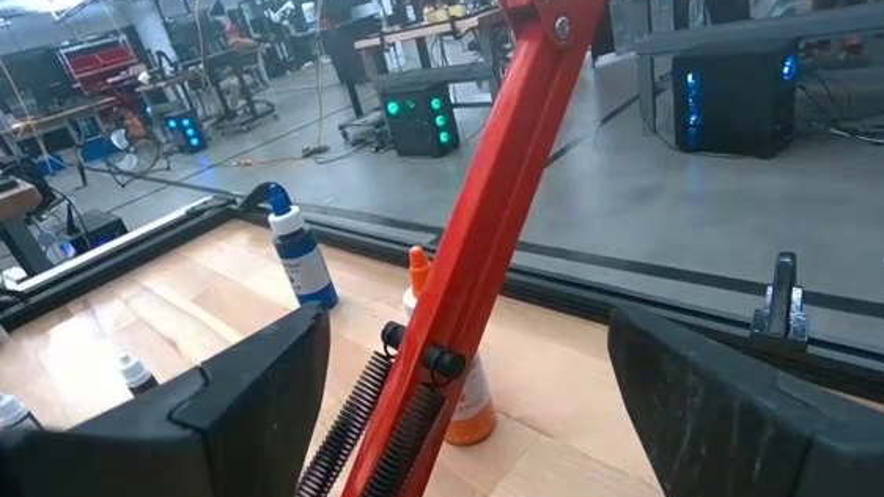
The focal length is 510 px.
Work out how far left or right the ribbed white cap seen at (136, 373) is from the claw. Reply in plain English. The TCP must translate sideways to align with the ribbed white cap seen at (136, 373), by 9.1 in to the left.
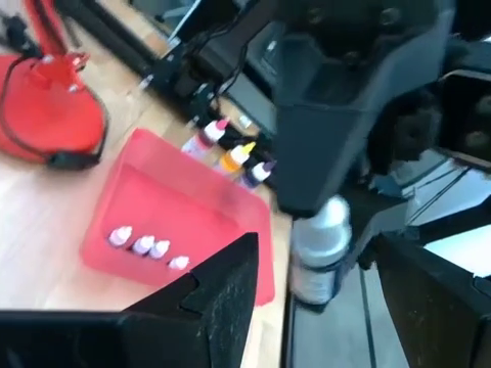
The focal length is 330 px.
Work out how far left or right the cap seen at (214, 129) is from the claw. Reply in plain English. The TCP must translate sideways to align with the cap seen at (214, 129), by 4.6 in to the left.
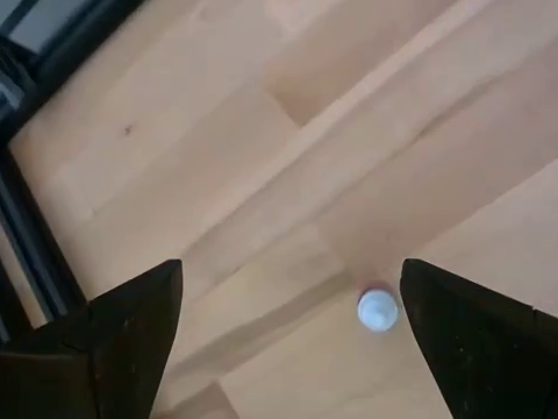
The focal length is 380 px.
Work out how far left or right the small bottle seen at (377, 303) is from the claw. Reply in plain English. The TCP must translate sideways to align with the small bottle seen at (377, 303), by 2.0 in to the right.
